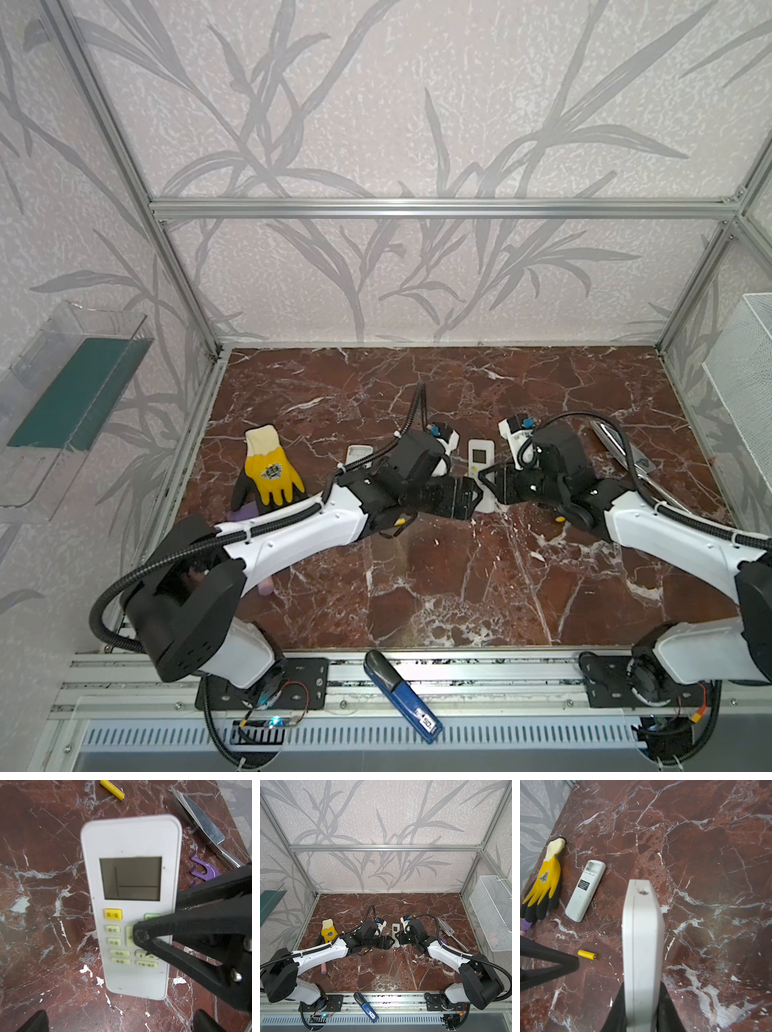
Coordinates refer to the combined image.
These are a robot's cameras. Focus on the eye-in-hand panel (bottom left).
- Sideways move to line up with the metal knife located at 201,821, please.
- 0.173 metres right
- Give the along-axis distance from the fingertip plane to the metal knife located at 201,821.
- 0.337 metres
